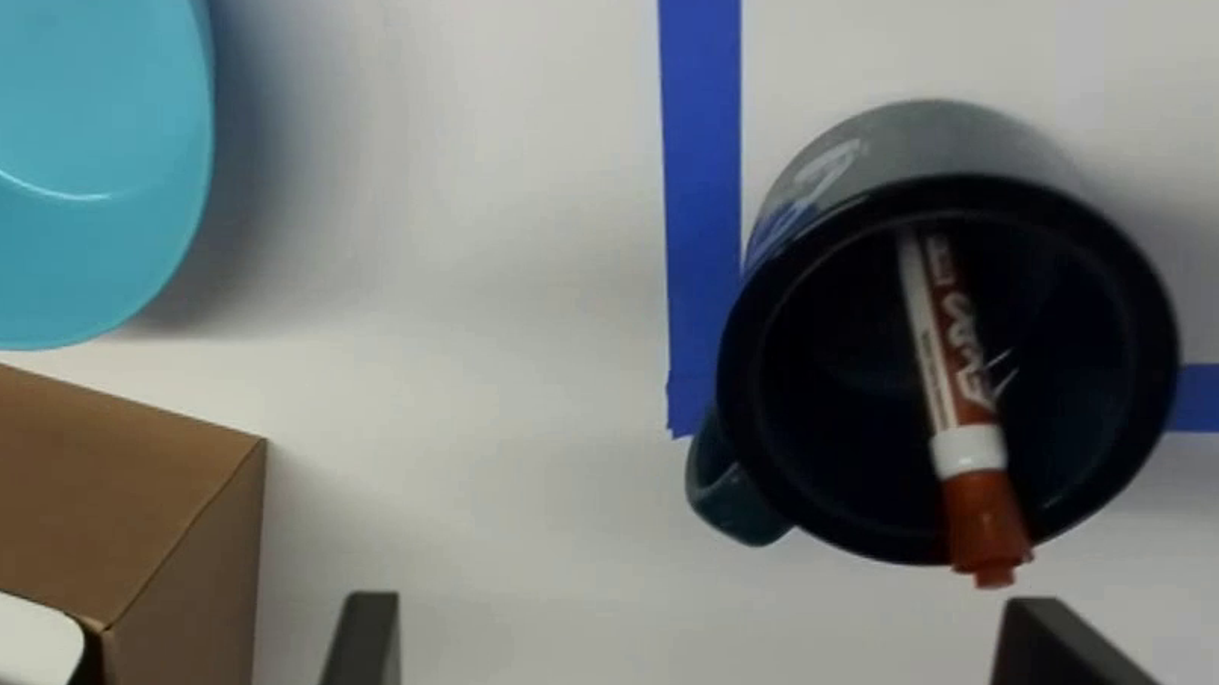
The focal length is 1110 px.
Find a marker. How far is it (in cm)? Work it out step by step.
Position in the image: (964, 359)
Opposite edges: (935, 235), (996, 588)
Size in the image = √((996 − 935)² + (588 − 235)²) = 358 px
True size ≈ 9.3 cm
Distance = focal length × true size ÷ size in the image = 1110 × 9.3 ÷ 358 = 28.8 cm
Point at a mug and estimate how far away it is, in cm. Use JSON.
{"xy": [831, 359], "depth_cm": 34.9}
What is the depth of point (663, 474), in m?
0.41
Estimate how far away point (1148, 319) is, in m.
0.25
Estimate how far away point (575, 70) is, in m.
0.34
